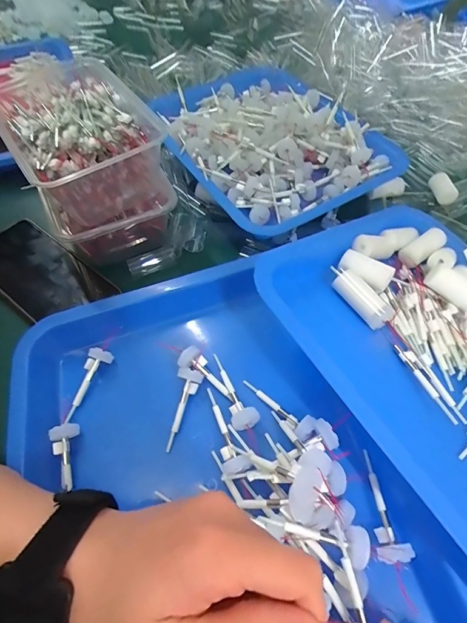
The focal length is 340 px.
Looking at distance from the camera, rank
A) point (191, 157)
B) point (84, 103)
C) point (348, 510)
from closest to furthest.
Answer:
point (348, 510)
point (84, 103)
point (191, 157)

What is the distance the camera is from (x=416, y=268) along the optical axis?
0.313m

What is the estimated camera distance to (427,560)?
20.5cm

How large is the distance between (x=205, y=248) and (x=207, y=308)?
93mm

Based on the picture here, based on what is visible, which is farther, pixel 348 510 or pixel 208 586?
pixel 348 510

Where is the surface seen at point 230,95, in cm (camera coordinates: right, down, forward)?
(-0.4, -29.7, 47.1)

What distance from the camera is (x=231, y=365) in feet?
1.177

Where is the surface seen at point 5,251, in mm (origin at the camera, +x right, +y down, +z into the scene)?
(-238, -62, 359)

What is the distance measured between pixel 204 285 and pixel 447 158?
36.8 centimetres

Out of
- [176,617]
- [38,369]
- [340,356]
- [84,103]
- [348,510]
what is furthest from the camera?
[84,103]

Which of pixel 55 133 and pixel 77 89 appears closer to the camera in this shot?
pixel 55 133

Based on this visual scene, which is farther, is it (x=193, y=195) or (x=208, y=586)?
(x=193, y=195)

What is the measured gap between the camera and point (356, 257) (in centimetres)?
28.2

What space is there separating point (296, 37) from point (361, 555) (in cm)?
66.1

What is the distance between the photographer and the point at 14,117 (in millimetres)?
313

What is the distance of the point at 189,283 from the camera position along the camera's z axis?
30.5 cm

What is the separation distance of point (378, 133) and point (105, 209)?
32.7cm

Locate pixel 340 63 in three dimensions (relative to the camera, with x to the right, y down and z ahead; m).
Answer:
(0.163, -0.376, 0.522)

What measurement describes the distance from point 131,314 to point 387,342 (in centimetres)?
21.4

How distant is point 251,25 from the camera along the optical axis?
675 millimetres

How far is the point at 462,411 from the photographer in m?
0.240

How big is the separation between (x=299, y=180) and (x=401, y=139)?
0.199 meters

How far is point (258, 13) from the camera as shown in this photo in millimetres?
690
